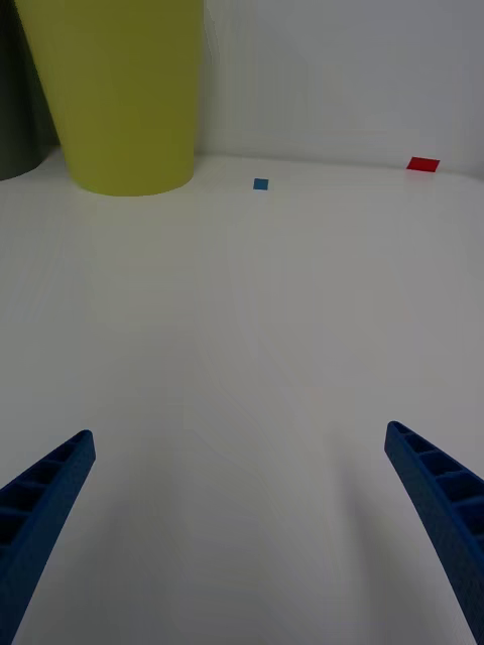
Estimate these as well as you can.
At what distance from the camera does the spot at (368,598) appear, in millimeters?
~166 mm
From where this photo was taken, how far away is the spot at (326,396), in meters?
~0.250 m
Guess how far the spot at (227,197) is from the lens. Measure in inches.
~19.2 in
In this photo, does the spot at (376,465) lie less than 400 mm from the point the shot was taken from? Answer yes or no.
yes
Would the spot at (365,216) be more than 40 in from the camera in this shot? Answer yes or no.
no
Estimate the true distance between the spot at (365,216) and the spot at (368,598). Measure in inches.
~15.8 in
